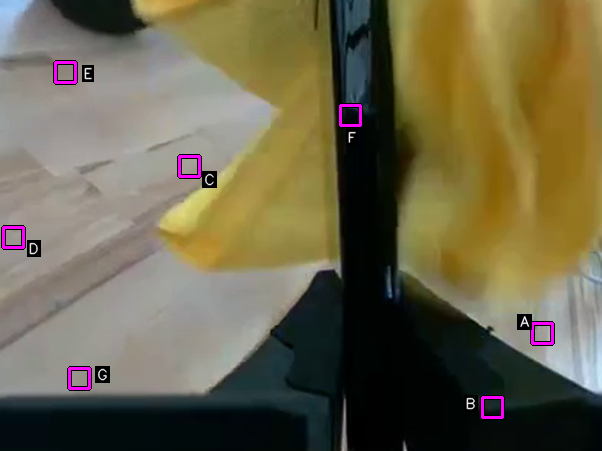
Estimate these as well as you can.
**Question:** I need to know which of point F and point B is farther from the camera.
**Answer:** Point F.

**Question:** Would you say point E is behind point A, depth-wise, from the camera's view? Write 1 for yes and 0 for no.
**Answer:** 0

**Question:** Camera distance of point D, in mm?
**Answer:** 240 mm.

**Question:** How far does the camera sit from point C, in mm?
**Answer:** 340 mm.

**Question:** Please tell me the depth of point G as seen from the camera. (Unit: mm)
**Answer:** 216 mm.

